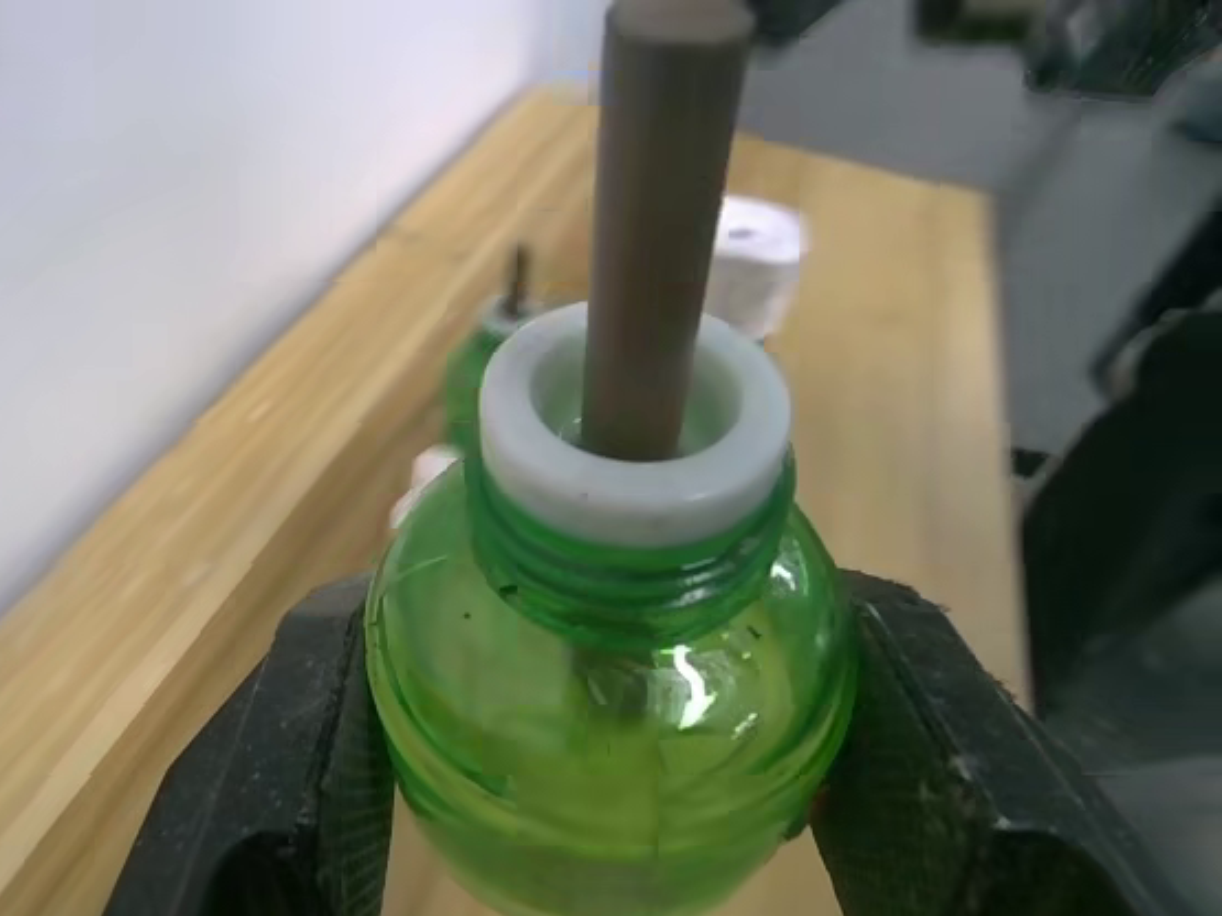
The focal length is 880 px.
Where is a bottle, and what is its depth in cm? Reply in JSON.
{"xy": [613, 655], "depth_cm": 6.5}
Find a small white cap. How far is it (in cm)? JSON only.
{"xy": [602, 500], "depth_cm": 5.8}
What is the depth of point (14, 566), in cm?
26.3
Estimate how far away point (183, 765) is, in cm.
6.4
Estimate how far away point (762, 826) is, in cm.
6.9
